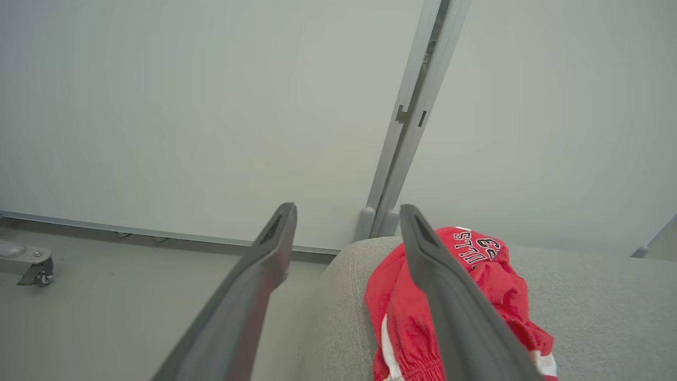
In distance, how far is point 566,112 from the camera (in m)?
0.58

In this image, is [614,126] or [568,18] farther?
[614,126]

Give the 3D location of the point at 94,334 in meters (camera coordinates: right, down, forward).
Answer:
(-0.494, 0.294, 0.501)

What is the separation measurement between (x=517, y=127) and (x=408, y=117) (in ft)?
0.86

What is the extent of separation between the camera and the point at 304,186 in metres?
0.64

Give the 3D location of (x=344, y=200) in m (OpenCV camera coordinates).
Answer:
(0.018, 0.027, 0.662)

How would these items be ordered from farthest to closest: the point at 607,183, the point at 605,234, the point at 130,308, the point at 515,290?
the point at 605,234, the point at 607,183, the point at 130,308, the point at 515,290

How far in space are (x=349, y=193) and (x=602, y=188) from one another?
70.7 centimetres

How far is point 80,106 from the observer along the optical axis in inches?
19.98

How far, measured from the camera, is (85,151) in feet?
1.81

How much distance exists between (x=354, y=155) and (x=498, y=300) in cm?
41.6

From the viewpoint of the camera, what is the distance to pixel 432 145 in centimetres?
60.7

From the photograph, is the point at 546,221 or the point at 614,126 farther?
the point at 546,221

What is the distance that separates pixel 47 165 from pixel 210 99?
1.404 ft

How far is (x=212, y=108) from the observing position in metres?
0.53

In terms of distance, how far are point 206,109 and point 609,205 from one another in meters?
1.10

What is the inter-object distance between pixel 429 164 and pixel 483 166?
0.14m

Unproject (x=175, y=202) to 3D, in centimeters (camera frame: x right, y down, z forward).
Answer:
(-39.7, 3.2, 63.2)

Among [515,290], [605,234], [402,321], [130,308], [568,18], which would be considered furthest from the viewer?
[605,234]

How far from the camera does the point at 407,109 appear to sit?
0.57 metres

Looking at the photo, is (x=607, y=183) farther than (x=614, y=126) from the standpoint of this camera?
Yes

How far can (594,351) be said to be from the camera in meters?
0.26

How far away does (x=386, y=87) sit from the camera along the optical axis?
53.9 cm
